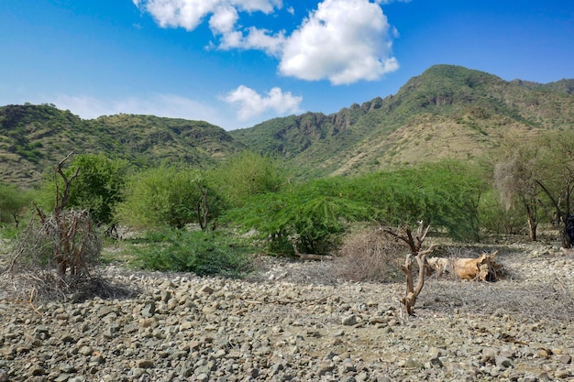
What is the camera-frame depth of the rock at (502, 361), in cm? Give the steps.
Edges: (495, 360), (511, 363)
Actual span parallel to the image plane ~ 19.3 cm
Span in pixels = sqrt((511 - 495)**2 + (363 - 360)**2) = 16 px
Focal length ~ 400 px
Depth = focal length * actual span / span in pixels = 400 * 19.3 / 16 = 482.5 cm
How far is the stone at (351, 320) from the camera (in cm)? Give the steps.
Edges: (341, 323), (357, 318)
Actual span parallel to the image plane ~ 25.9 cm
Span in pixels = sqrt((357 - 341)**2 + (323 - 318)**2) = 17 px
Depth = focal length * actual span / span in pixels = 400 * 25.9 / 17 = 609.4 cm
